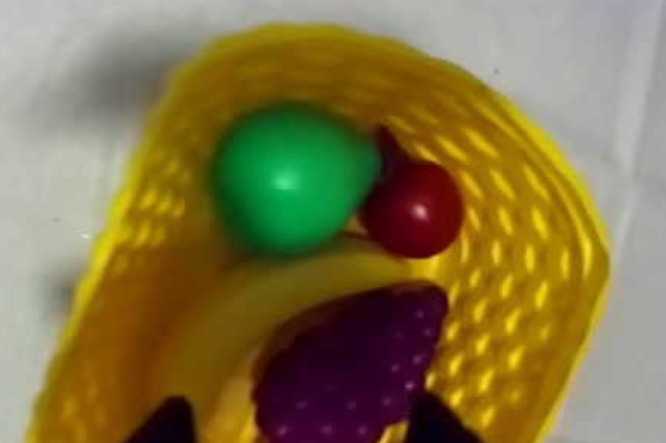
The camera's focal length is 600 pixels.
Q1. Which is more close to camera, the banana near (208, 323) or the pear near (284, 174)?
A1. The pear.

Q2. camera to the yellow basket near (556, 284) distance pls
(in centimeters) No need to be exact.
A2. Roughly 24 cm.

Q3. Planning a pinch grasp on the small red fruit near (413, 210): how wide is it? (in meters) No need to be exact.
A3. Roughly 0.04 m.

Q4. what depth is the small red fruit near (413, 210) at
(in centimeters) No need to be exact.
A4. Roughly 25 cm.

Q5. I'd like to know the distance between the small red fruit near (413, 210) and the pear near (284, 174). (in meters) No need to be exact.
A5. Roughly 0.06 m.

